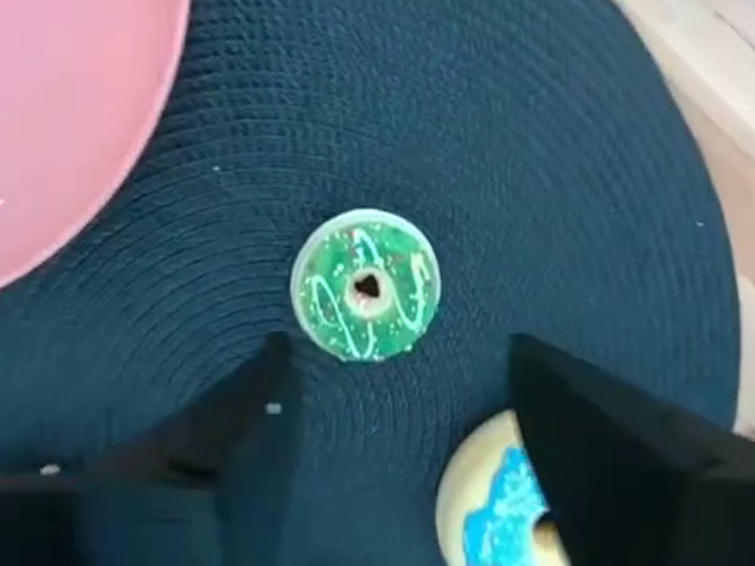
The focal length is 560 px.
1. whats the distance gripper tips -> the small green donut near <365, 290>
I need it in meters.
approx 0.074 m
2. Tell me the horizontal and vertical moves to align the end effector with the blue donut near <500, 501>. I need it in meters.
Shift it 0.041 m right and 0.088 m down.
3. Report the distance the blue donut near <500, 501> lies ahead of the fingertips along the gripper's heading. I need it in meters.
The blue donut near <500, 501>: 0.054 m.
